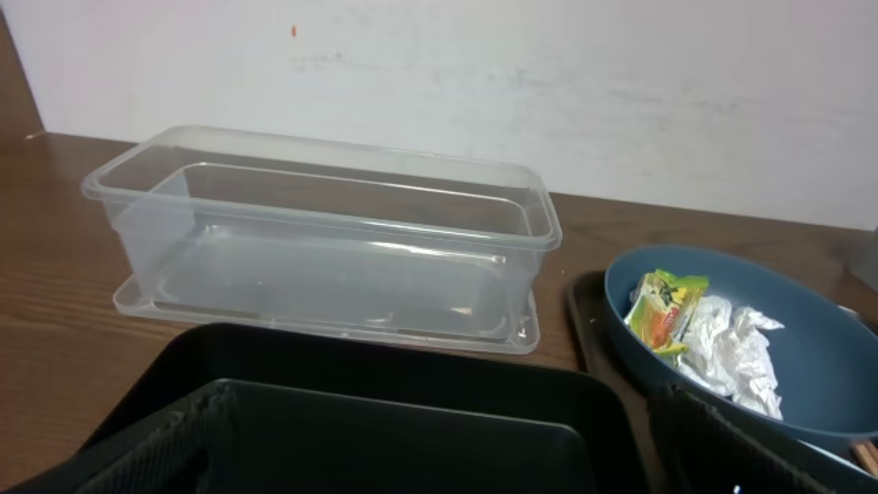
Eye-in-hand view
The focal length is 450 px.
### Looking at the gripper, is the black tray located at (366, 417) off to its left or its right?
left

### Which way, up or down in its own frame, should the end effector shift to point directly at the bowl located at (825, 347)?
down

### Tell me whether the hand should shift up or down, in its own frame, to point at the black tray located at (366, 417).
down

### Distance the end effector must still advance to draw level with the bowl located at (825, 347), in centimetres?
approximately 20.0 cm

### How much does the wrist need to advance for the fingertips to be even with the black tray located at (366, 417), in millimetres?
approximately 132 mm

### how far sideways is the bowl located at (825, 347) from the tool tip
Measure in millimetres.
right by 293 mm

